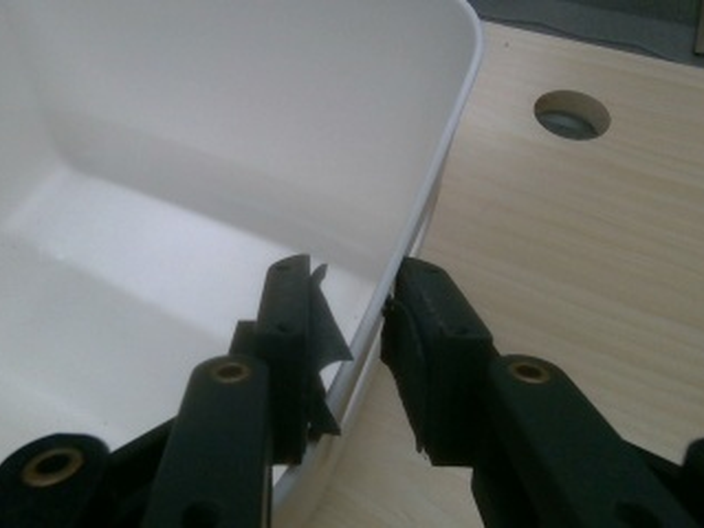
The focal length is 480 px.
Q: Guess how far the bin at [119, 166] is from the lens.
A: From the lens, the bin at [119, 166] is about 29.2 centimetres away.
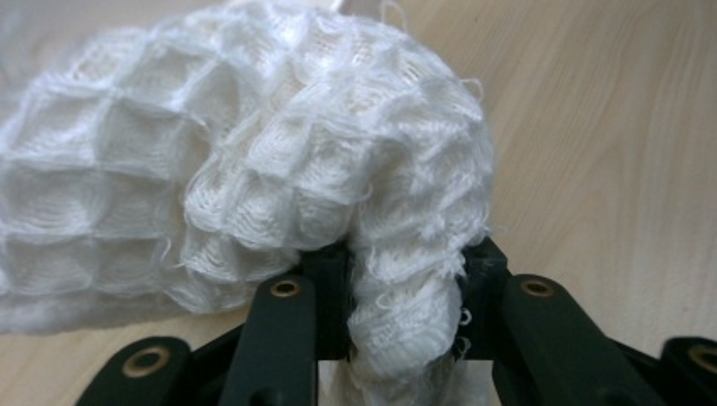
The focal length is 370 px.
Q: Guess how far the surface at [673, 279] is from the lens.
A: From the lens, the surface at [673, 279] is about 15.4 centimetres away.
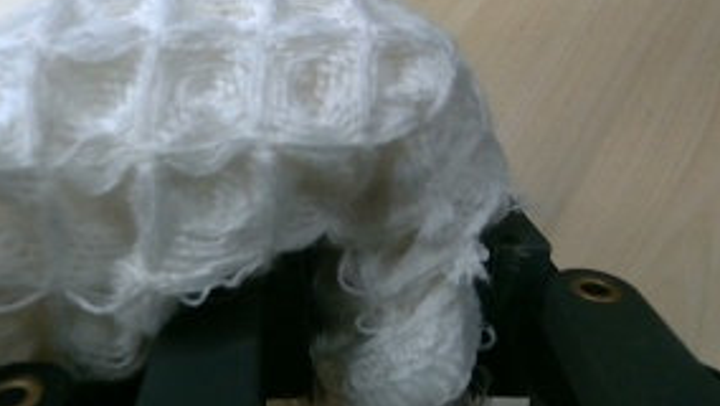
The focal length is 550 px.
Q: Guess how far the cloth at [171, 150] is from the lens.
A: From the lens, the cloth at [171, 150] is about 5.8 centimetres away.
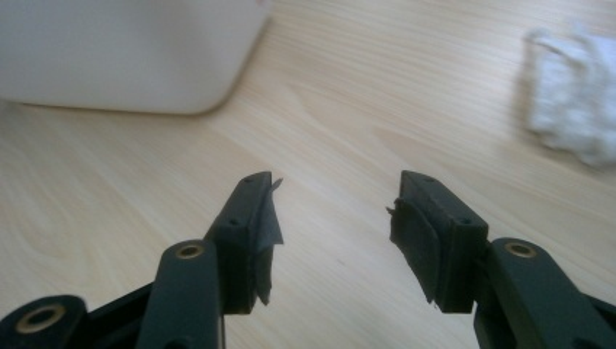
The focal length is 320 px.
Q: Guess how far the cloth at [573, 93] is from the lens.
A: From the lens, the cloth at [573, 93] is about 21.8 centimetres away.
